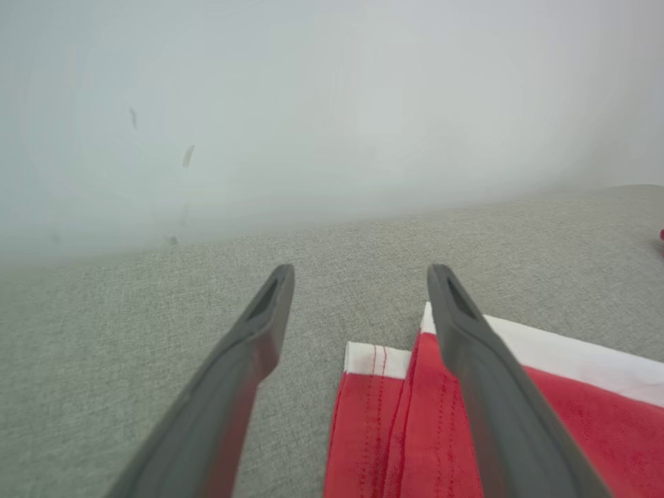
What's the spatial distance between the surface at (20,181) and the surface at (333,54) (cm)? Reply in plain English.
About 25.6 cm.

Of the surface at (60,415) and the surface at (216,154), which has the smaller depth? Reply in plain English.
The surface at (60,415).

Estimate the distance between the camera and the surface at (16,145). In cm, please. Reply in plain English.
The depth is 23.9 cm.

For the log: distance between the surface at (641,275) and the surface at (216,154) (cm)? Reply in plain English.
Estimated: 36.0 cm.

